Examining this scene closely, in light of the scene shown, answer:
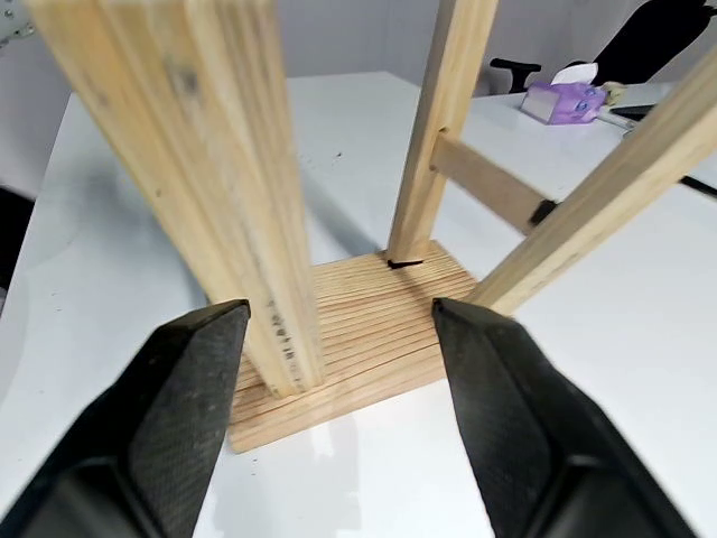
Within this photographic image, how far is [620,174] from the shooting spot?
12.5 centimetres

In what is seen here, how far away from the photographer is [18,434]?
216mm

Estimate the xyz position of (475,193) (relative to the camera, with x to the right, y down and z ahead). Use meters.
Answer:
(0.075, -0.058, 0.207)

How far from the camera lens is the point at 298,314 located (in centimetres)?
15.6

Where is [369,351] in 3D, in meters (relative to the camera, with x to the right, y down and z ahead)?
(0.012, 0.046, 0.249)

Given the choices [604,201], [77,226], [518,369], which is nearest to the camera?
[518,369]

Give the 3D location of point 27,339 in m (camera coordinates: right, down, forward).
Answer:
(-0.262, 0.041, 0.271)

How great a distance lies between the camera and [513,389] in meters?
0.06

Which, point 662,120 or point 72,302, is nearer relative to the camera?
point 662,120

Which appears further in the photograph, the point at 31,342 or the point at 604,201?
the point at 31,342

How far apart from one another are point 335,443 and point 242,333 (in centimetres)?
14.9

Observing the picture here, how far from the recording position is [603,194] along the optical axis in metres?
0.13

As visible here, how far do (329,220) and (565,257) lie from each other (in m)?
0.28

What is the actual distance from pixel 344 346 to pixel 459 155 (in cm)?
15.2

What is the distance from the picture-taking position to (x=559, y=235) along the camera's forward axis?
152 millimetres

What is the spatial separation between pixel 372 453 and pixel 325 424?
36 millimetres

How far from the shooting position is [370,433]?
22.4 cm

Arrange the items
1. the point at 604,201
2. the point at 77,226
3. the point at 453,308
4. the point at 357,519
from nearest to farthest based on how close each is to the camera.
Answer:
1. the point at 453,308
2. the point at 604,201
3. the point at 357,519
4. the point at 77,226

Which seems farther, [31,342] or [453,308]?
[31,342]

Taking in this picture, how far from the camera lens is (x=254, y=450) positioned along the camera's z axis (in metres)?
0.21

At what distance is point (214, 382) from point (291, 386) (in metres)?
0.14

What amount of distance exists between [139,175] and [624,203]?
0.17m

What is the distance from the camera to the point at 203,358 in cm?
7.4
